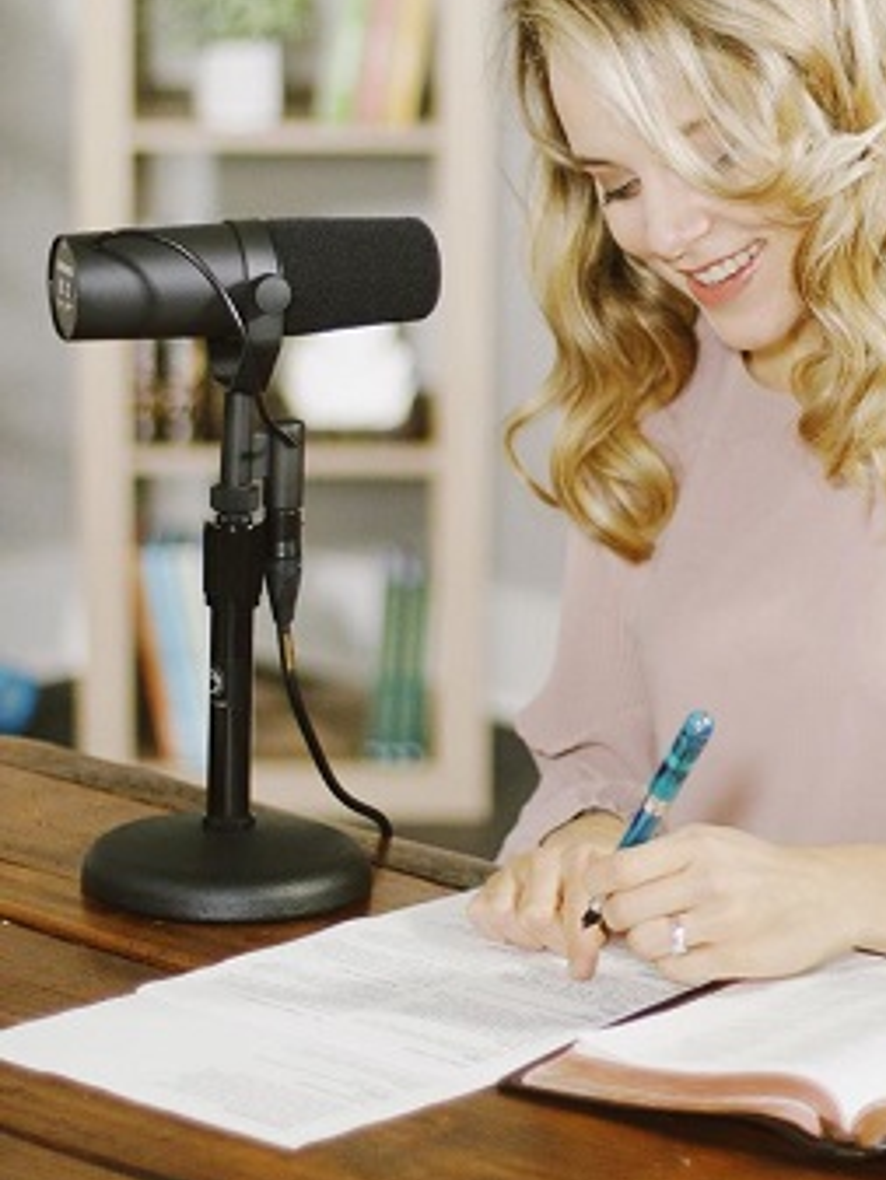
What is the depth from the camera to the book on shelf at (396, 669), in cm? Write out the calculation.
Edge pixels: (397, 550), (396, 762)
Actual size across the view ~ 31.6 cm
Size in the image = sqrt((397 - 396)**2 + (762 - 550)**2) = 212 px
Focal length ~ 2860 px
Distance from the camera = focal length * actual size / size in the image = 2860 * 31.6 / 212 = 426.3 cm
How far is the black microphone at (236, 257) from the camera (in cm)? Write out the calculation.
Edge pixels: (48, 286), (440, 271)
Actual size across the view ~ 21.8 cm
Size in the image = sqrt((440 - 48)**2 + (286 - 271)**2) = 392 px
Distance from the camera = focal length * actual size / size in the image = 2860 * 21.8 / 392 = 159.1 cm
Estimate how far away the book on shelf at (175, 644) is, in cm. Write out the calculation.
Edge pixels: (172, 539), (187, 776)
Actual size across the view ~ 34.9 cm
Size in the image = sqrt((187 - 172)**2 + (776 - 539)**2) = 237 px
Distance from the camera = focal length * actual size / size in the image = 2860 * 34.9 / 237 = 421.2 cm
